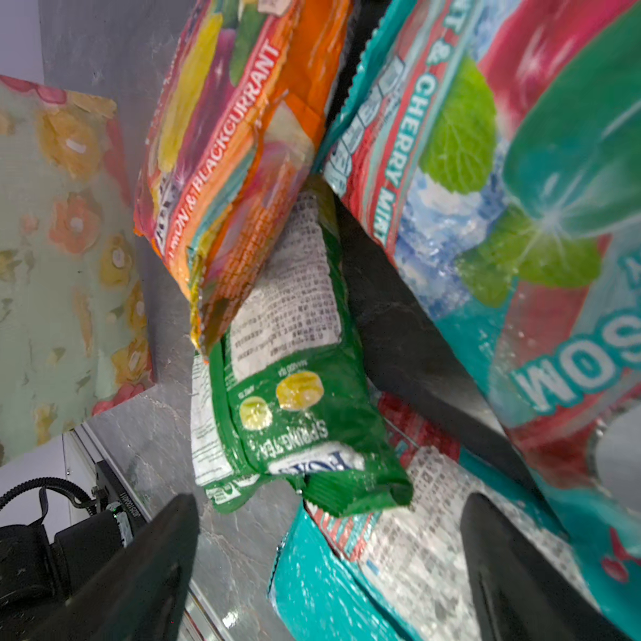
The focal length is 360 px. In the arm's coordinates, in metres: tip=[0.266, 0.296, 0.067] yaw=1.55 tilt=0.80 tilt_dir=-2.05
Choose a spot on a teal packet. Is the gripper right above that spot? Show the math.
Teal packet: at (393, 554)
Going straight down, the gripper lands at: (367, 486)
Gap right in the picture ≈ 0.004 m
Gap up in the picture ≈ -0.026 m
Picture right, in the arm's axes = (cos(yaw), sin(yaw)) = (cos(1.55), sin(1.55)) = (0.021, 1.000)
Picture up, in the arm's axes = (-sin(yaw), cos(yaw)) = (-1.000, 0.021)
Move = gap right · picture right + gap up · picture up = 0.004 · (0.021, 1.000) + (-0.026) · (-1.000, 0.021) = (0.026, 0.003) m
New position = tip + move = (0.266, 0.296) + (0.026, 0.003) = (0.292, 0.299) m
Distance to move = √(0.026² + 0.003²) = 0.026 m
Lined up (within 0.02 m)? 0.026 ≥ 0.02, so no
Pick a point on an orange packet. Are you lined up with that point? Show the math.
Orange packet: at (243, 166)
Going straight down, the gripper lands at: (367, 486)
Gap right in the picture ≈ -0.030 m
Gap up in the picture ≈ 0.086 m
Picture right, in the arm's axes = (cos(yaw), sin(yaw)) = (cos(1.55), sin(1.55)) = (0.021, 1.000)
Picture up, in the arm's axes = (-sin(yaw), cos(yaw)) = (-1.000, 0.021)
Move = gap right · picture right + gap up · picture up = -0.030 · (0.021, 1.000) + 0.086 · (-1.000, 0.021) = (-0.087, -0.028) m
New position = tip + move = (0.266, 0.296) + (-0.087, -0.028) = (0.179, 0.268) m
Distance to move = √((-0.087)² + (-0.028)²) = 0.091 m
Lined up (within 0.02 m)? 0.091 ≥ 0.02, so no
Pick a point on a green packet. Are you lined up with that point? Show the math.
Green packet: at (292, 389)
Going straight down, the gripper lands at: (367, 486)
Gap right in the picture ≈ -0.024 m
Gap up in the picture ≈ 0.023 m
Picture right, in the arm's axes = (cos(yaw), sin(yaw)) = (cos(1.55), sin(1.55)) = (0.021, 1.000)
Picture up, in the arm's axes = (-sin(yaw), cos(yaw)) = (-1.000, 0.021)
Move = gap right · picture right + gap up · picture up = -0.024 · (0.021, 1.000) + 0.023 · (-1.000, 0.021) = (-0.024, -0.024) m
New position = tip + move = (0.266, 0.296) + (-0.024, -0.024) = (0.242, 0.272) m
Distance to move = √((-0.024)² + (-0.024)²) = 0.034 m
Lined up (within 0.02 m)? 0.034 ≥ 0.02, so no
